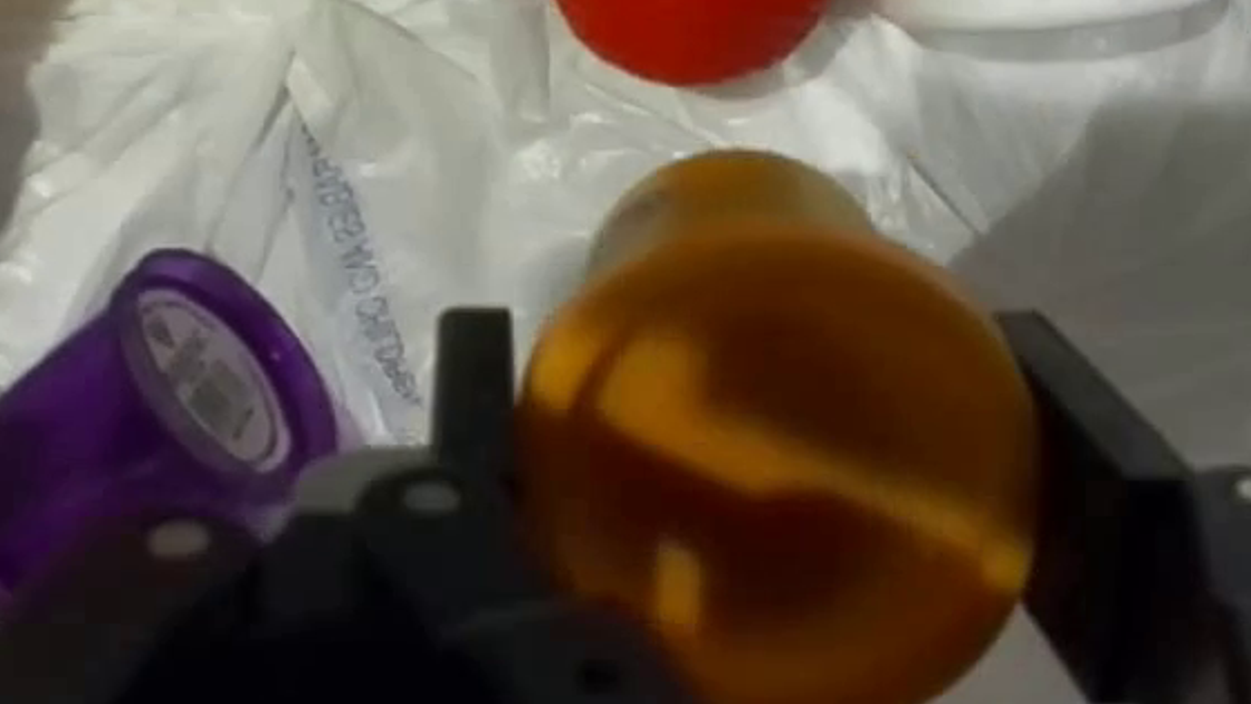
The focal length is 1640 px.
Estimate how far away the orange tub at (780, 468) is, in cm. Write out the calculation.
Actual size ≈ 4.8 cm
Edge pixels: (586, 278), (993, 641)
Apparent size = √((993 - 586)² + (641 - 278)²) = 545 px
Distance = focal length × actual size / apparent size = 1640 × 4.8 / 545 = 14.4 cm
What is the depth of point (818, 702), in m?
0.15
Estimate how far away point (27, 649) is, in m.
0.10
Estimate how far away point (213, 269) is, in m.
0.28
